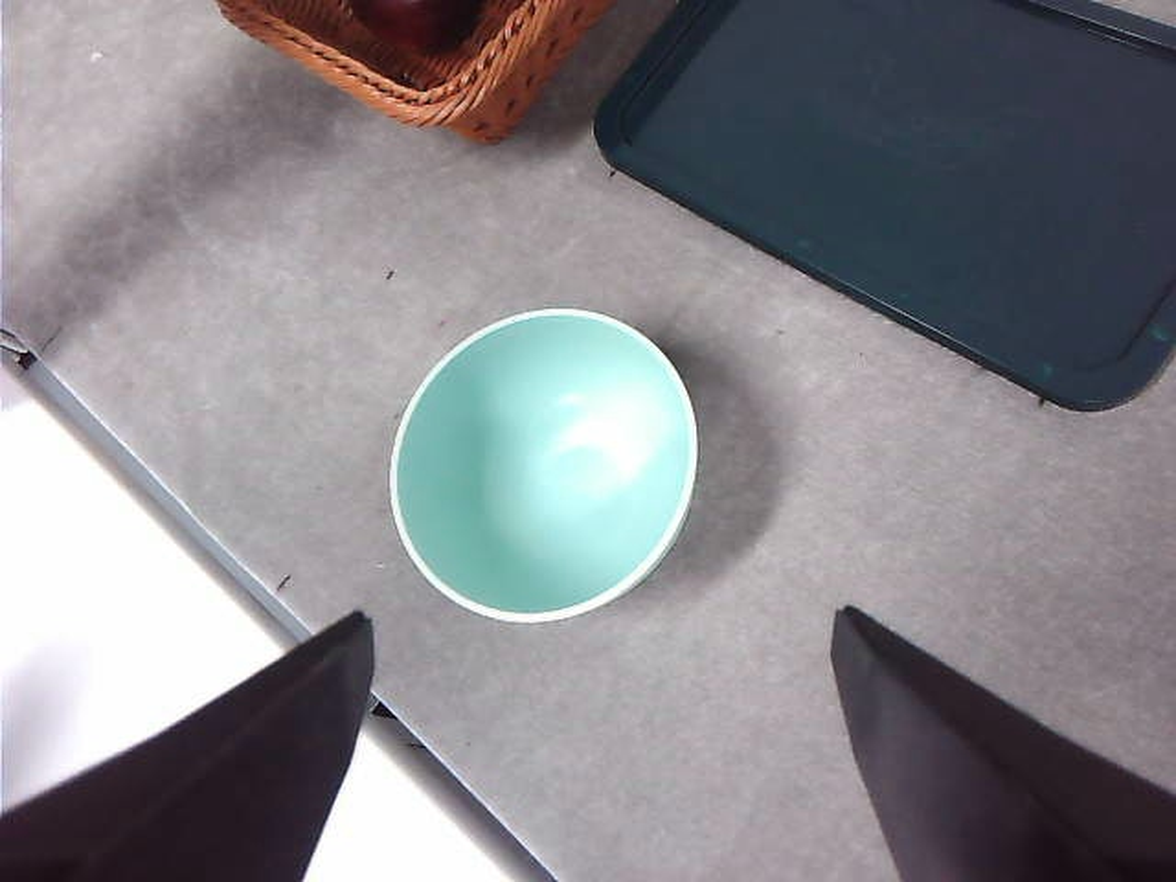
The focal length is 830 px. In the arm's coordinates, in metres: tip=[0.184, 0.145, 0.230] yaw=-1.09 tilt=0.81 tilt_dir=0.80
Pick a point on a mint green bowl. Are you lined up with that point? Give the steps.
Mint green bowl: pixel (544, 454)
Where the gripper would land if it went straight down: (772, 721)
Error right in the picture ~ -0.089 m
Error up in the picture ~ 0.110 m
Picture right, in the arm's axes = (cos(yaw), sin(yaw)) = (cos(-1.09), sin(-1.09)) = (0.462, -0.887)
Picture up, in the arm's axes = (-sin(yaw), cos(yaw)) = (0.887, 0.462)
Move = error right * picture right + error up * picture up = -0.089 * (0.462, -0.887) + 0.110 * (0.887, 0.462) = (0.056, 0.130) m
Goal = tip + move = (0.184, 0.145) + (0.056, 0.130) = (0.240, 0.275) m
Length of the move = sqrt(0.056**2 + 0.130**2) = 0.142 m
Lined up (within 0.02 m)? 0.142 >= 0.02, so no
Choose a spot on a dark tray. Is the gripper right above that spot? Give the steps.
Dark tray: pixel (961, 160)
Where the gripper would land if it went straight down: (772, 721)
Error right in the picture ~ 0.096 m
Error up in the picture ~ 0.224 m
Picture right, in the arm's axes = (cos(yaw), sin(yaw)) = (cos(-1.09), sin(-1.09)) = (0.462, -0.887)
Picture up, in the arm's axes = (-sin(yaw), cos(yaw)) = (0.887, 0.462)
Move = error right * picture right + error up * picture up = 0.096 * (0.462, -0.887) + 0.224 * (0.887, 0.462) = (0.243, 0.018) m
Goal = tip + move = (0.184, 0.145) + (0.243, 0.018) = (0.427, 0.163) m
Length of the move = sqrt(0.243**2 + 0.018**2) = 0.244 m
Lined up (within 0.02 m)? 0.244 >= 0.02, so no
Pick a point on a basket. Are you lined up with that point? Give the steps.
Basket: pixel (474, 90)
Where the gripper would land if it went straight down: (772, 721)
Error right in the picture ~ -0.100 m
Error up in the picture ~ 0.254 m
Picture right, in the arm's axes = (cos(yaw), sin(yaw)) = (cos(-1.09), sin(-1.09)) = (0.462, -0.887)
Picture up, in the arm's axes = (-sin(yaw), cos(yaw)) = (0.887, 0.462)
Move = error right * picture right + error up * picture up = -0.100 * (0.462, -0.887) + 0.254 * (0.887, 0.462) = (0.179, 0.206) m
Goal = tip + move = (0.184, 0.145) + (0.179, 0.206) = (0.363, 0.351) m
Length of the move = sqrt(0.179**2 + 0.206**2) = 0.273 m
Lined up (within 0.02 m)? 0.273 >= 0.02, so no
